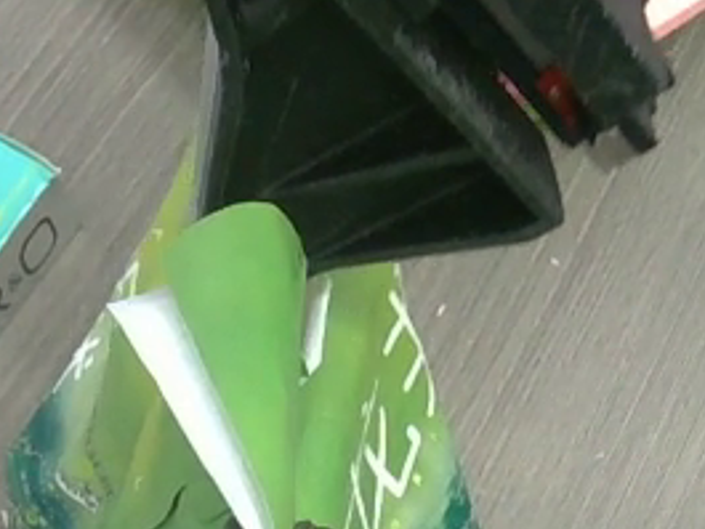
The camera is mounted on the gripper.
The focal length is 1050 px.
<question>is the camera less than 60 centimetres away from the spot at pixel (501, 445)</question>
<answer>yes</answer>
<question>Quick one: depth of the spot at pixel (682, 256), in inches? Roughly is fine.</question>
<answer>approx. 19 inches</answer>
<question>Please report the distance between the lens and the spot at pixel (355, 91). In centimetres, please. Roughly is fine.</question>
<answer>approx. 18 centimetres</answer>
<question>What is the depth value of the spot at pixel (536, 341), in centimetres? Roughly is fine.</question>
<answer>approx. 46 centimetres</answer>
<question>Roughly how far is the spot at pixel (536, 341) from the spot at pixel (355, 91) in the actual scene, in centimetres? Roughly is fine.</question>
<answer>approx. 30 centimetres</answer>
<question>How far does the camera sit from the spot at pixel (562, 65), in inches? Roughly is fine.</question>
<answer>approx. 6 inches</answer>
